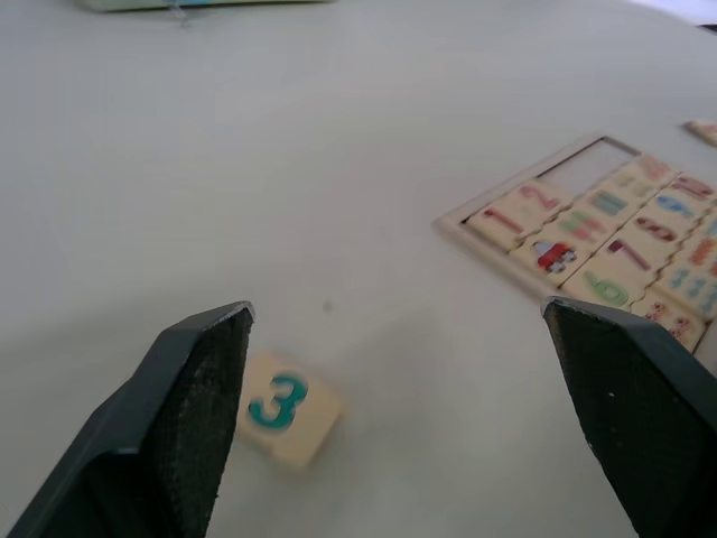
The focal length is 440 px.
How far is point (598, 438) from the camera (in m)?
0.080
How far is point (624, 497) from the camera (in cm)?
7.2
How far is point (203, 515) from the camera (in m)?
0.069
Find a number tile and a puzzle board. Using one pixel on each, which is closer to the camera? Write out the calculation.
Number tile: pixel (289, 411), depth ≈ 13.2 cm
Puzzle board: pixel (601, 224), depth ≈ 23.3 cm
Compare the depths: 13.2 < 23.3
Answer: number tile
